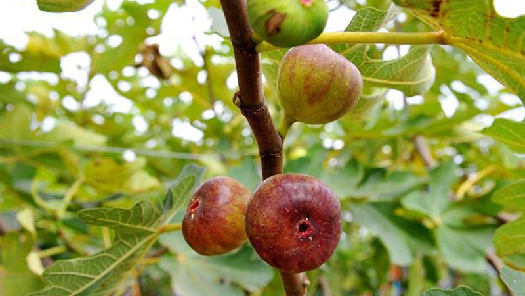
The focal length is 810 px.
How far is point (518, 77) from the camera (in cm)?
38.2
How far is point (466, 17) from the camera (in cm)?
36.6
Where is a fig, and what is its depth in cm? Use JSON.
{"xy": [293, 222], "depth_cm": 39.5}
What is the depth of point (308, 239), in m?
0.40
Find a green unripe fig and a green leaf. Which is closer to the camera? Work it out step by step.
Green unripe fig: at (317, 84), depth ≈ 40.7 cm
Green leaf: at (374, 69), depth ≈ 47.9 cm
Comparison: 40.7 < 47.9
Closer: green unripe fig
